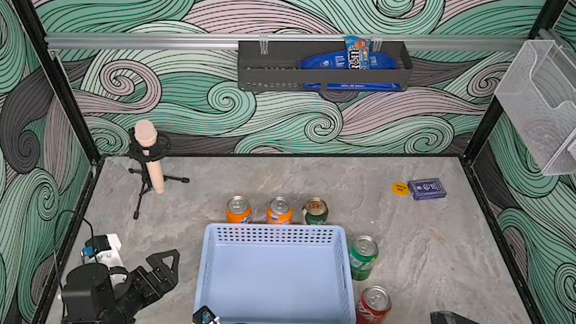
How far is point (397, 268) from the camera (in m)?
0.988
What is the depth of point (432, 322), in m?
0.469
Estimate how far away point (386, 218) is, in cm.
108.9
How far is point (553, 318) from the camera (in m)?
0.926
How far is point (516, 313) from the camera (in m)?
0.913
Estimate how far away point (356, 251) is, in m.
0.887
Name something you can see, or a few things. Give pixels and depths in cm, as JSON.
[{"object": "green Sprite can", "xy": [363, 254], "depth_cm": 89.0}]
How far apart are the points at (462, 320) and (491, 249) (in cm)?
66.2
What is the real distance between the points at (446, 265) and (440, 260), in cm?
1.8
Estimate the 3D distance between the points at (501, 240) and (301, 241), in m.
0.571
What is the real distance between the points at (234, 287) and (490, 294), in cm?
61.2
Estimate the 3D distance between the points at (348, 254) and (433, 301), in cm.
23.6
